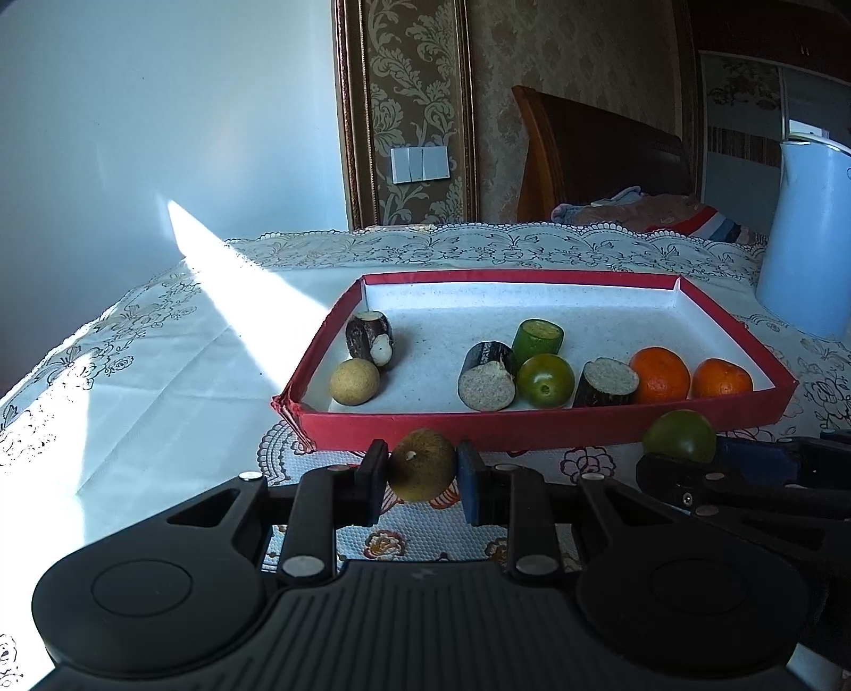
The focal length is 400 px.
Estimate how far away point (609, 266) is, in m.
0.46
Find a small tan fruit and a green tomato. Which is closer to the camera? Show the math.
Small tan fruit: pixel (356, 377), depth: about 23.2 cm
Green tomato: pixel (684, 435), depth: about 13.5 cm
Compare the depths: 13.5 < 23.2
Answer: green tomato
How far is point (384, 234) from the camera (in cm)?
62.2
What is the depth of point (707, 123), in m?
2.33
